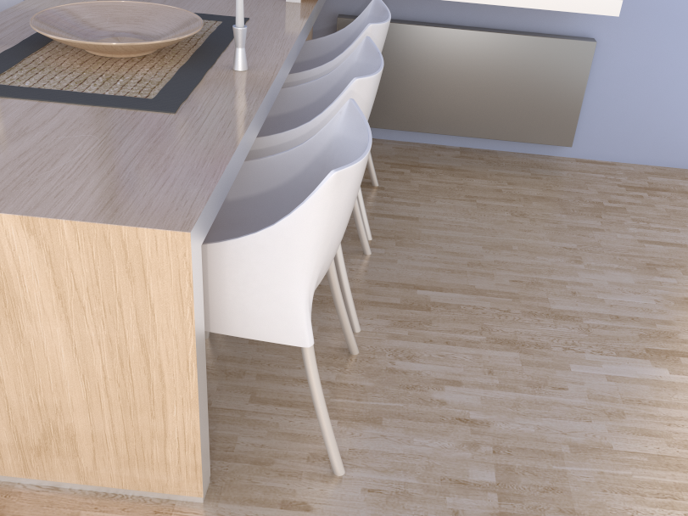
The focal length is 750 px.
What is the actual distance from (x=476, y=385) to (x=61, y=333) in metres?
1.17

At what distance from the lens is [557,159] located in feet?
12.0

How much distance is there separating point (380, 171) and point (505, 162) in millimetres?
637

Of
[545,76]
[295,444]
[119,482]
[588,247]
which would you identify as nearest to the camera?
[119,482]

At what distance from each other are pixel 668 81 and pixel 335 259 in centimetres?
212

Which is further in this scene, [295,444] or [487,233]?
[487,233]

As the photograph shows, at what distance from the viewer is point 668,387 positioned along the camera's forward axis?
87.0 inches

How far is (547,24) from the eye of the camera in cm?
338

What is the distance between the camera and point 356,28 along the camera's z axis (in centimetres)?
292

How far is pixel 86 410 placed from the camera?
1.62 meters

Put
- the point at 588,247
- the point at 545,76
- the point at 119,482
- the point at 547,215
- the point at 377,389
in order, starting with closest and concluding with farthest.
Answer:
the point at 119,482 < the point at 377,389 < the point at 588,247 < the point at 547,215 < the point at 545,76

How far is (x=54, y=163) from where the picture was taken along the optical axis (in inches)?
62.3

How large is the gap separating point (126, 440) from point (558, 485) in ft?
3.42

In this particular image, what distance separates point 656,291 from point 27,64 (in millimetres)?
2172

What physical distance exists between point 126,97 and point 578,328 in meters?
1.55

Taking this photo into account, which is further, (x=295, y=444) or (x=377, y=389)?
(x=377, y=389)

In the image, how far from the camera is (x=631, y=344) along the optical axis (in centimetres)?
238

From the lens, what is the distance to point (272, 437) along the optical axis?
1936 mm

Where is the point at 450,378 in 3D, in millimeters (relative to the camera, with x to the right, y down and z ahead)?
(309, 352, 2180)

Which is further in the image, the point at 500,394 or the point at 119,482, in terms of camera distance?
the point at 500,394

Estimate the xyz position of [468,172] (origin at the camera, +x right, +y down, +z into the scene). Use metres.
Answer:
(0.57, -0.39, 3.45)

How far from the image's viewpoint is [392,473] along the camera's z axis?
185 cm

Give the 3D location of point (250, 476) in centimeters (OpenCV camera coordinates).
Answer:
(-23, 53, 182)
